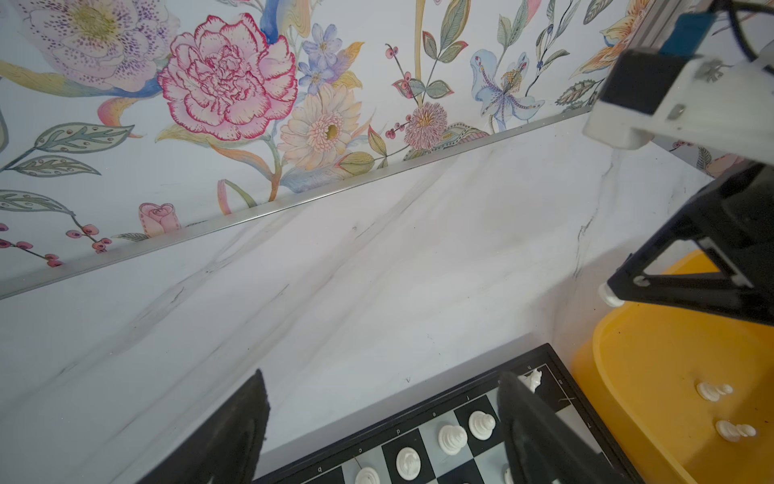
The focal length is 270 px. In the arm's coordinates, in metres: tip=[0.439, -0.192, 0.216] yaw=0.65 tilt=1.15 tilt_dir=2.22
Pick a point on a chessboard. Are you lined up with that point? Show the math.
Chessboard: at (372, 447)
Where the gripper would land if lowered straight down: (380, 440)
Offset right in the picture ≈ -0.007 m
Offset up in the picture ≈ -0.005 m
Picture right, in the arm's axes = (cos(yaw), sin(yaw)) = (cos(0.65), sin(0.65)) = (0.796, 0.605)
Picture up, in the arm's axes = (-sin(yaw), cos(yaw)) = (-0.605, 0.796)
Move = offset right × picture right + offset up × picture up = -0.007 × (0.796, 0.605) + (-0.005) × (-0.605, 0.796) = (-0.003, -0.008) m
New position = tip + move = (0.439, -0.192) + (-0.003, -0.008) = (0.436, -0.200) m
Length of the move = √((-0.003)² + (-0.008)²) = 0.009 m
Lined up (within 0.02 m)? 0.009 < 0.02, so yes
